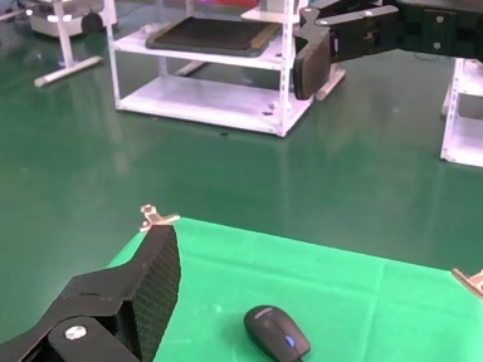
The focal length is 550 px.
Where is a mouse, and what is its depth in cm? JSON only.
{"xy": [274, 332], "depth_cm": 70.7}
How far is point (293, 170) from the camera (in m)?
2.290
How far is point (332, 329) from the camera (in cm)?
76.1
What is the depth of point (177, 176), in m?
2.195
